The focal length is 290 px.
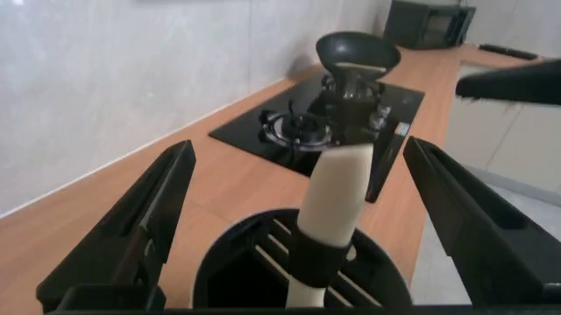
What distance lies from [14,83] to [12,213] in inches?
8.20

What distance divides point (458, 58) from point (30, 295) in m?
1.791

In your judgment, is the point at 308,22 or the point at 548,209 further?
the point at 548,209

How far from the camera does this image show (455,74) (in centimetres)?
123.2

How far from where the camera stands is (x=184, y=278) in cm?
38.0

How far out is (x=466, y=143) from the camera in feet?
5.509

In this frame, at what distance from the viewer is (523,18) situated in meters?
1.490

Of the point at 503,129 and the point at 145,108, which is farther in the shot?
the point at 503,129

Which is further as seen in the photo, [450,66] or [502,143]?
[502,143]

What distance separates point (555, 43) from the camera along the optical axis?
57.91 inches

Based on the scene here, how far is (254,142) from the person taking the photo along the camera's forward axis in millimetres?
695

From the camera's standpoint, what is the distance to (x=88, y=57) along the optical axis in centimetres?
46.9

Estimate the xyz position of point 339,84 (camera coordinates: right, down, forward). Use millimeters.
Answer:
(173, -219, 827)

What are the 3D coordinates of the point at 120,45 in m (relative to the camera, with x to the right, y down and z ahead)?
(-0.288, -0.206, 0.509)

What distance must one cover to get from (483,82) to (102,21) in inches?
21.46

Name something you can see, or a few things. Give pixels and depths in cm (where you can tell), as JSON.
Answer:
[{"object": "holder", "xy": [219, 262], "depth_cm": 19.5}, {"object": "cream-handled utensil", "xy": [331, 206]}]

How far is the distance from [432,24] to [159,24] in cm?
142.0

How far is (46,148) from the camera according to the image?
466 millimetres
